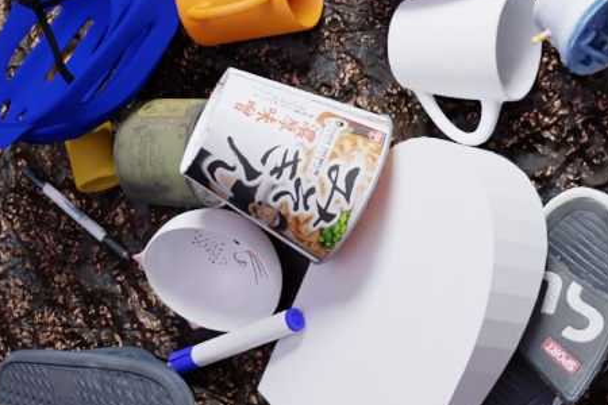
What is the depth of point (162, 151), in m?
0.98
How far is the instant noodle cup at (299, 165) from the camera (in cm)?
91.7
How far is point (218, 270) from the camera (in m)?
0.98
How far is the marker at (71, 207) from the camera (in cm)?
112.7
